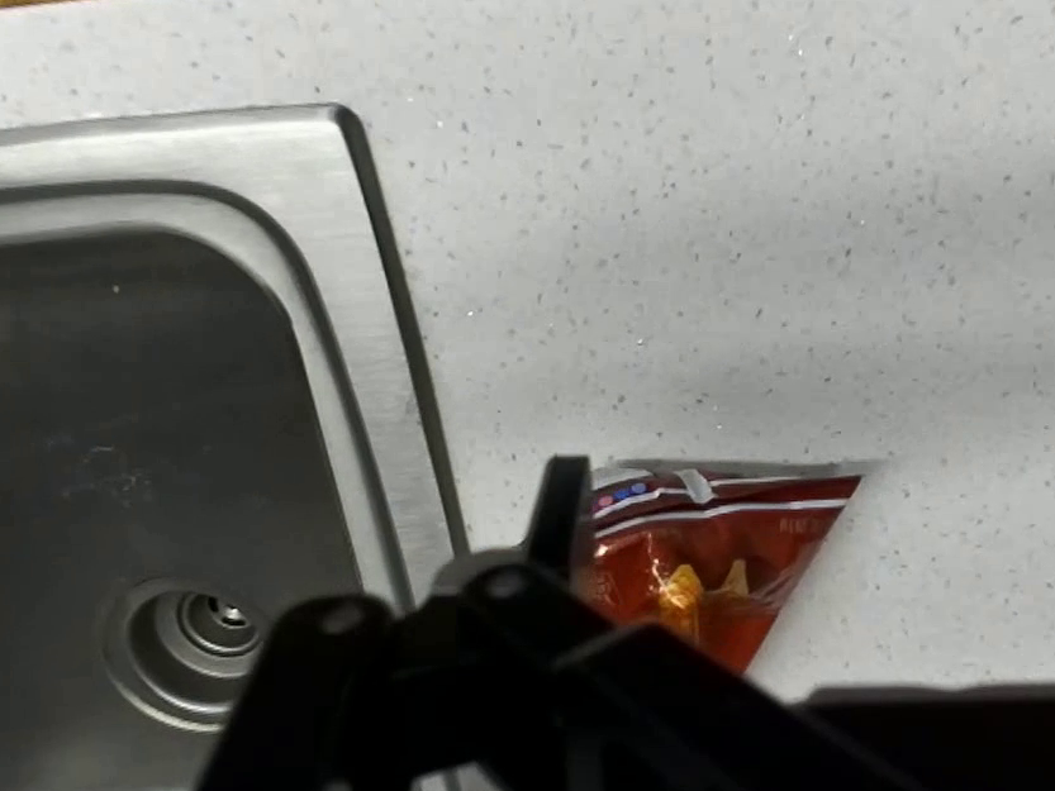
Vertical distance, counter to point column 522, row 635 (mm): 255
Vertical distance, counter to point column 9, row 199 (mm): 0
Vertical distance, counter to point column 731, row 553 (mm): 55
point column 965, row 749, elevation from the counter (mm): 272
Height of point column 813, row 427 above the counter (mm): 0
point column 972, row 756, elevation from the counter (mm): 272
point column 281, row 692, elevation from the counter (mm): 264
